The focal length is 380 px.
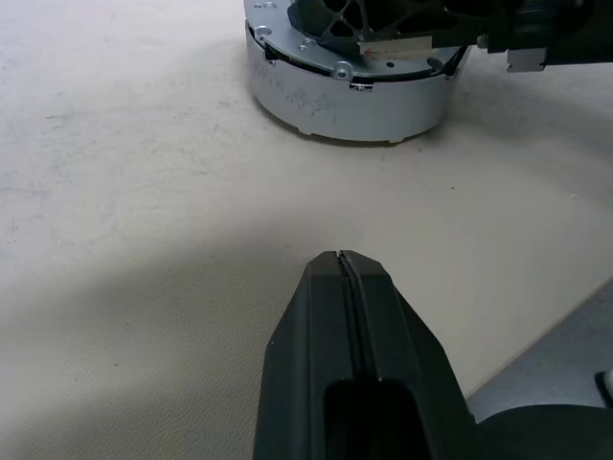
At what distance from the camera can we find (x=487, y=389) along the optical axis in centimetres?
9.8

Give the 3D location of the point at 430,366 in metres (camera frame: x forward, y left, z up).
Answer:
(0.061, -0.020, -0.022)

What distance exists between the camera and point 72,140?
149mm

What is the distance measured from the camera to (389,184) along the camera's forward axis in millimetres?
142

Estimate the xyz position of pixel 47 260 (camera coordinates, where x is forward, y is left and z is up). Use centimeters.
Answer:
(11.2, 7.7, -0.9)

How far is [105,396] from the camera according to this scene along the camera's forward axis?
8.8cm

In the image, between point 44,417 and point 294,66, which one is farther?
point 294,66

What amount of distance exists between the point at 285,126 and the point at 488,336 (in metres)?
0.112

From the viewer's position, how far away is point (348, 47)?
0.141 m

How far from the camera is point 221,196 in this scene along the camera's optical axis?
0.133m

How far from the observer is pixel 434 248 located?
121 millimetres

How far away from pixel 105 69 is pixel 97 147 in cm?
6.6

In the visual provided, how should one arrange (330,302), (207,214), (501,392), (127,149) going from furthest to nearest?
(127,149), (207,214), (501,392), (330,302)

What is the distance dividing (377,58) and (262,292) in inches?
3.77

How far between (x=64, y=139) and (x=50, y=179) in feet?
0.078

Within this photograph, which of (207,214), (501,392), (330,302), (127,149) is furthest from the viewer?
(127,149)

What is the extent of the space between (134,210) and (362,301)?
0.091 metres

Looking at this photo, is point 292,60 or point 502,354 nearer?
point 502,354

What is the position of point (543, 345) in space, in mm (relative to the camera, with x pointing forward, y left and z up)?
(104, -66, -32)

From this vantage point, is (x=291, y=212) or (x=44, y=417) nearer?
(x=44, y=417)

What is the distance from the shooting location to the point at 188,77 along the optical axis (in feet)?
0.613

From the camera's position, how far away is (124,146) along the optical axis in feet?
0.487

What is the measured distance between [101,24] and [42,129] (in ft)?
0.361
